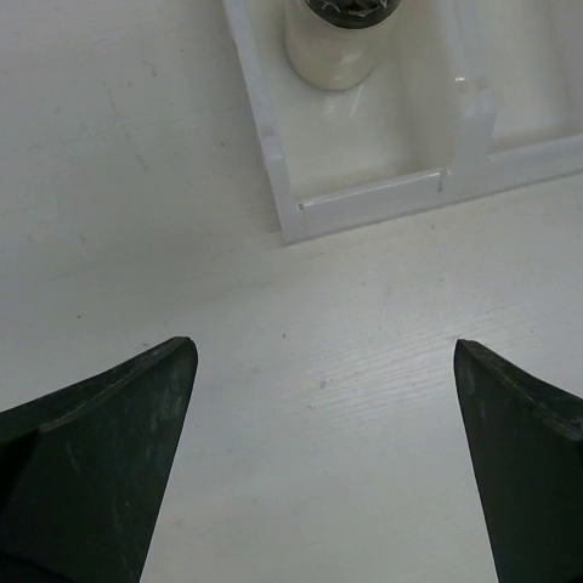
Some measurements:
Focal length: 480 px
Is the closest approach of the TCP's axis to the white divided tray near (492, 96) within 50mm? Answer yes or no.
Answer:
No
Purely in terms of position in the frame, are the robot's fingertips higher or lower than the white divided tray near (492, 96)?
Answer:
Lower
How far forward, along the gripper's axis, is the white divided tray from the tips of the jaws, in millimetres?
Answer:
173mm
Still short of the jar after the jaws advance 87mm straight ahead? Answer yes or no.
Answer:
Yes
